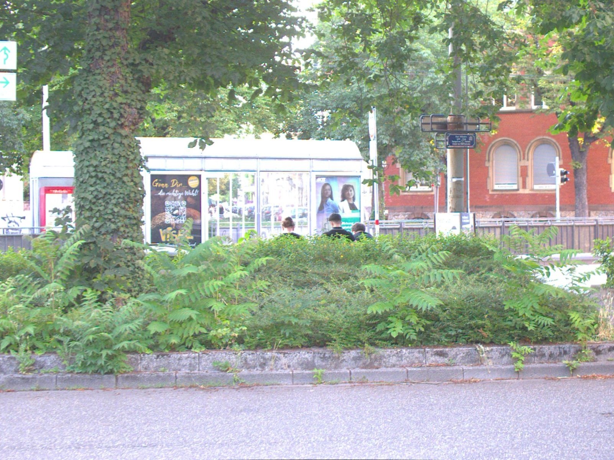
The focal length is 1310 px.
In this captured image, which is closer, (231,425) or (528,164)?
(231,425)

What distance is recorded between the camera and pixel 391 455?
7.96m

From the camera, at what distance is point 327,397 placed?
10.7 m

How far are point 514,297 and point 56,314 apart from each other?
13.8 feet

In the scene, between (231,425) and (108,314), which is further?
(108,314)

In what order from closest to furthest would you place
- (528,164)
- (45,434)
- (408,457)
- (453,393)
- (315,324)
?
(408,457) → (45,434) → (453,393) → (315,324) → (528,164)

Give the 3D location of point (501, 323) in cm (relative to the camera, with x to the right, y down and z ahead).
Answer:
(178, 85, 1204)

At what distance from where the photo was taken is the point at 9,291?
565 inches

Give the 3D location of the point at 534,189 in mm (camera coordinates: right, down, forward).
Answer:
(11490, -2023, 66217)

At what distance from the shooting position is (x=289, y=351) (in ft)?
38.6

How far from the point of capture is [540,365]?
11884 millimetres

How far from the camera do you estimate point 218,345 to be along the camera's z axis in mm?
11985

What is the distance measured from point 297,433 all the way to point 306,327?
10.2ft

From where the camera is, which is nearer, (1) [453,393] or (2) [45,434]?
(2) [45,434]

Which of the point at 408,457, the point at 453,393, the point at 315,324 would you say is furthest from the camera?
the point at 315,324

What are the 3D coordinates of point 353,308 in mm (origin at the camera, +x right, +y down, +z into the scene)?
(447, 746, 12547)

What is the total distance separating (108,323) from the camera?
11478mm

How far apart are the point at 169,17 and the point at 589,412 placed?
282 inches

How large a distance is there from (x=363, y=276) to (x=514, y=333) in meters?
2.69

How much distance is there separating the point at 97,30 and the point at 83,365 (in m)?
3.97

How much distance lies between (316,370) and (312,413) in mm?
1830

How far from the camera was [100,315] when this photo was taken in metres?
11.6

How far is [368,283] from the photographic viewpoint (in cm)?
1381
